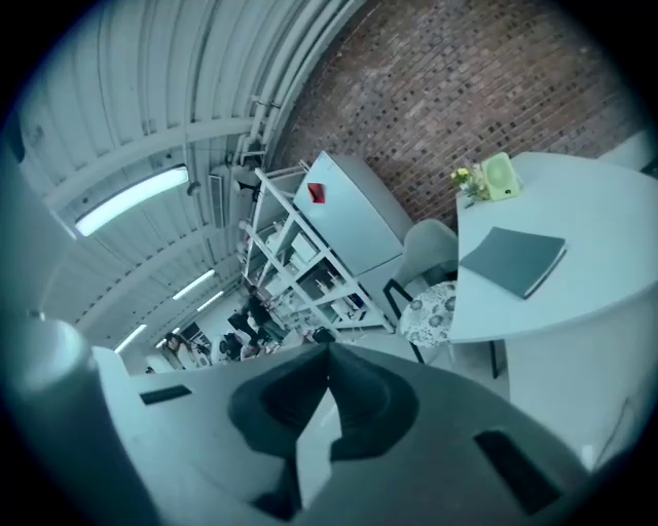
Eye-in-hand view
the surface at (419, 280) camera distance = 39.4 in
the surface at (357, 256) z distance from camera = 48.3 in
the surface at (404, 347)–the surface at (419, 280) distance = 23.7 in
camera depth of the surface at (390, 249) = 40.3 in
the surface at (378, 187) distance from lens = 45.6 in
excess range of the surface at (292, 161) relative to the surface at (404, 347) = 25.1 in
